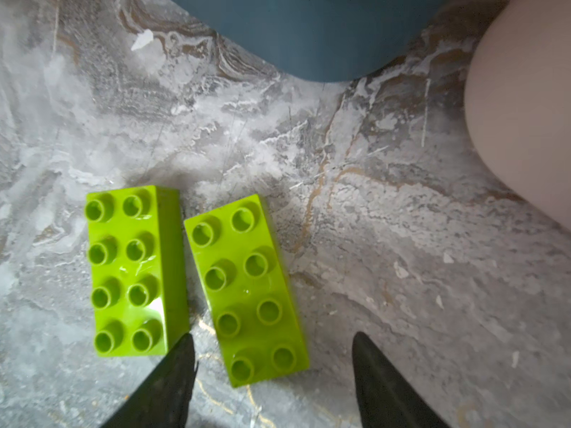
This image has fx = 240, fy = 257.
<question>How distant is the green lego seen at (247, 289) from point (205, 345)? Report lengths in inches.</question>
<answer>That's roughly 1.7 in.</answer>
<question>Which would the camera see as farther away: point (306, 239) or point (519, 133)?</question>
<answer>Point (306, 239) is further.</answer>
<question>In this picture, how far from the camera is the green lego seen at (247, 289)? Report lengths in inches.</question>
<answer>Somewhere near 3.5 in.</answer>
<question>how far apart point (42, 103) and point (306, 239)
Report lengths in inches.</question>
<answer>Estimated: 5.9 in.</answer>
<question>Tell me the distance from the viewpoint to point (76, 327). Report lengths in inches.</question>
<answer>I'd estimate 4.6 in.</answer>
<question>What's the length of the vector from point (555, 362) to point (175, 331)? Report lengths in inches.</question>
<answer>Somewhere around 6.0 in.</answer>
<question>Let me know the depth of point (175, 331). Report lengths in inches.</question>
<answer>Approximately 3.9 in.</answer>
